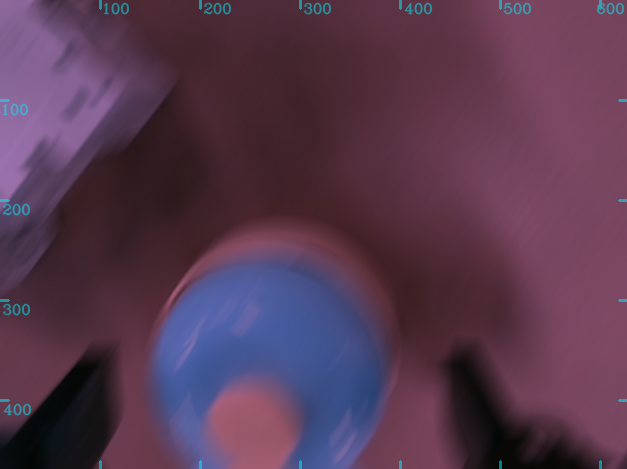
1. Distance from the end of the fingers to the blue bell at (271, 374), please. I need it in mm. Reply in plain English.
Measured at the fingertips, my distance to the blue bell at (271, 374) is 46 millimetres.
